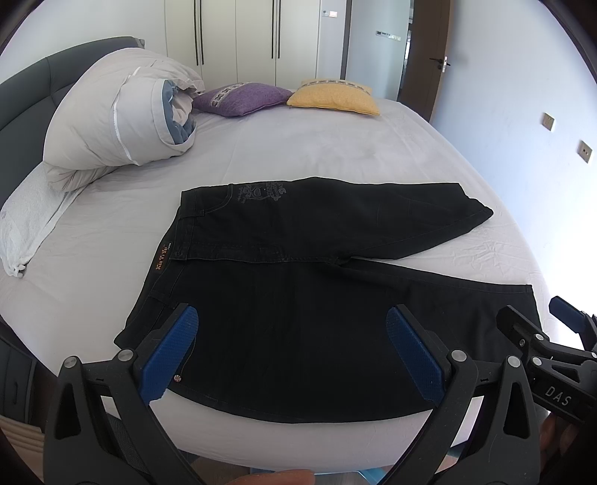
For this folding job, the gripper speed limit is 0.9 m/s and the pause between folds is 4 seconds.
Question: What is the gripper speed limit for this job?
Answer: 0.9 m/s

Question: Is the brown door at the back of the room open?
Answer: Yes, the brown door is open.

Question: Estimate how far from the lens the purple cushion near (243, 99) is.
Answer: 31 inches.

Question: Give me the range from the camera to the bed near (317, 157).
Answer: 24 inches.

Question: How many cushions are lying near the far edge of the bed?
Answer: There are two cushions near the far edge of the bed.

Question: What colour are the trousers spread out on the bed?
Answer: Black

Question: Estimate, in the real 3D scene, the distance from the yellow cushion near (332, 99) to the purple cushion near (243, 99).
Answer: 15 inches.

